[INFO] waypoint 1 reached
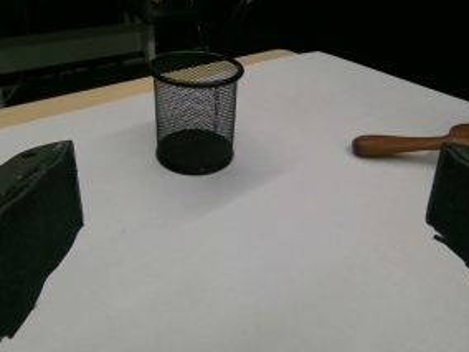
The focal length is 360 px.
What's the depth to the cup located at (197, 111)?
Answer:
approx. 32.0 cm
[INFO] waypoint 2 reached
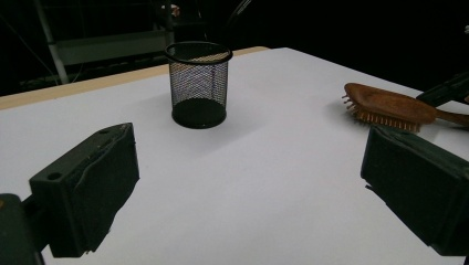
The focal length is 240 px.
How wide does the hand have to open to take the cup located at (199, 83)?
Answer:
approx. 7.5 cm
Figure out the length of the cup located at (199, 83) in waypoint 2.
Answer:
approx. 12.8 cm
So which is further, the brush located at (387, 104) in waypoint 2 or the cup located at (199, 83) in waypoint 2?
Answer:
the brush
